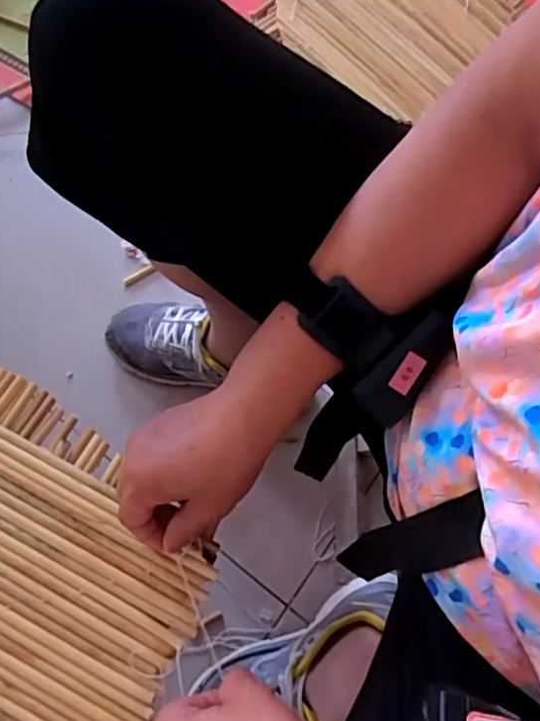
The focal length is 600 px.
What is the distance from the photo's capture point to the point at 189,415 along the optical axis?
368 millimetres

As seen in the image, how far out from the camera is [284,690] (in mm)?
524

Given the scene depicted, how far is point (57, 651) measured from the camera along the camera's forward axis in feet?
1.280

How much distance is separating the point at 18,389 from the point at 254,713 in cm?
29.3

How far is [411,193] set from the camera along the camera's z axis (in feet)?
1.054

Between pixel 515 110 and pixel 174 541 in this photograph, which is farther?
pixel 174 541

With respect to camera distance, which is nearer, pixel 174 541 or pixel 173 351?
pixel 174 541

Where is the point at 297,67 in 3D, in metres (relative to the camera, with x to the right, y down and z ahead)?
(0.017, -0.187, 0.381)

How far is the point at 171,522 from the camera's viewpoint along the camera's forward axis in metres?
0.382

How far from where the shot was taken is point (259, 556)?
2.174 feet

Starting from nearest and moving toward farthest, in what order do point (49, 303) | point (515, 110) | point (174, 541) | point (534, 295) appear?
1. point (534, 295)
2. point (515, 110)
3. point (174, 541)
4. point (49, 303)

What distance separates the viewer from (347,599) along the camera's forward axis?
581mm

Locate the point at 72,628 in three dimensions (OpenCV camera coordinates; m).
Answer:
(-0.131, 0.177, 0.395)

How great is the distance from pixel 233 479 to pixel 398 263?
0.157 metres

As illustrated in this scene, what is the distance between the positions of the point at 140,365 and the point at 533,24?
0.523 meters

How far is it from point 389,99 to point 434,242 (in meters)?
0.507

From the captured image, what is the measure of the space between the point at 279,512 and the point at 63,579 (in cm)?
30.8

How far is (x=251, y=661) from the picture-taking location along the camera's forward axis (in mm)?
583

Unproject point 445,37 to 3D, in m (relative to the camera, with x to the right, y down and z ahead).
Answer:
(0.238, -0.440, 0.817)

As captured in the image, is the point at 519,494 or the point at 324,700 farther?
the point at 324,700

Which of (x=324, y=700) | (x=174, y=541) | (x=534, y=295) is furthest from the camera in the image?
(x=324, y=700)

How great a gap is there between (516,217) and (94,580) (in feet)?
1.139

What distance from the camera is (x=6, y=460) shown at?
0.431 m
